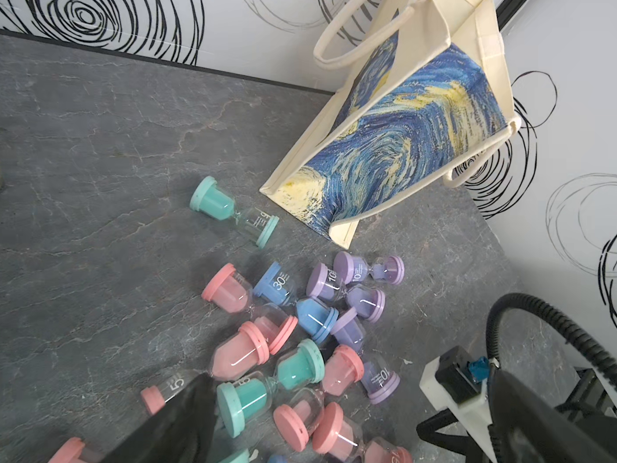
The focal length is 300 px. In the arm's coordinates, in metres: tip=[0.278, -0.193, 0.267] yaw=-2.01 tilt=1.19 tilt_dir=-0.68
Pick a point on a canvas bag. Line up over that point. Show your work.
Canvas bag: at (418, 113)
Spot straight below the gripper: (207, 430)
Gap right in the picture ≈ 0.118 m
Gap up in the picture ≈ 0.280 m
Picture right, in the arm's axes = (cos(yaw), sin(yaw)) = (cos(-2.01), sin(-2.01)) = (-0.425, -0.905)
Picture up, in the arm's axes = (-sin(yaw), cos(yaw)) = (0.905, -0.425)
Move = gap right · picture right + gap up · picture up = 0.118 · (-0.425, -0.905) + 0.280 · (0.905, -0.425) = (0.203, -0.226) m
Goal = tip + move = (0.278, -0.193) + (0.203, -0.226) = (0.481, -0.419) m
Length of the move = √(0.203² + (-0.226)²) = 0.304 m
Lined up to begin with (within 0.02 m)? 0.304 ≥ 0.02, so no
